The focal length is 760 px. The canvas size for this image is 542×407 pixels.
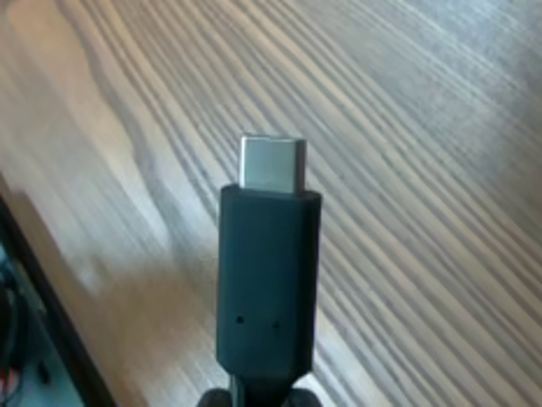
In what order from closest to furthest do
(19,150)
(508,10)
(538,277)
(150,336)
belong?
1. (538,277)
2. (508,10)
3. (150,336)
4. (19,150)

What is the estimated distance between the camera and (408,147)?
34.9 cm

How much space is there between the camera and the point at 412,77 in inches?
13.88

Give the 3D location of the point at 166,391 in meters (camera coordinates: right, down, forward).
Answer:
(-0.056, 0.101, 0.414)

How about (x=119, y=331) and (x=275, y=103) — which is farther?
(x=119, y=331)

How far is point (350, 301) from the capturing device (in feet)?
1.17

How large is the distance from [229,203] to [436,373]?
258 millimetres

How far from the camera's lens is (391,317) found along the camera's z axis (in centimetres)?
34.3

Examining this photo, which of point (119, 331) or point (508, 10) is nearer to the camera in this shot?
point (508, 10)

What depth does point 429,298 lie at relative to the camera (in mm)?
334

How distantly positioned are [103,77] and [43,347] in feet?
0.56

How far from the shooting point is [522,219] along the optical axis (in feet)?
1.03

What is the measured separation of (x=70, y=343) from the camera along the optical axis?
450 millimetres

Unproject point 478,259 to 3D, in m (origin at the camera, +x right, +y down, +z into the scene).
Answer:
(0.088, 0.023, 0.324)

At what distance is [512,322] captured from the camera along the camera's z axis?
1.021 feet

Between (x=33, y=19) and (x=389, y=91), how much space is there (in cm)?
30.0

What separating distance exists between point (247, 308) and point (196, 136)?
1.118 ft

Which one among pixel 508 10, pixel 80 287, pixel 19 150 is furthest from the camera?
pixel 19 150

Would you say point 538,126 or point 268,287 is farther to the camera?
point 538,126

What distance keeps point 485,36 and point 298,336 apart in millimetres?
274

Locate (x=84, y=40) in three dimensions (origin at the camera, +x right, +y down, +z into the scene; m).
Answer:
(-0.125, -0.109, 0.499)

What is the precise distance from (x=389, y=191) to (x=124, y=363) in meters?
0.19

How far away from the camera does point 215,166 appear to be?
0.42m
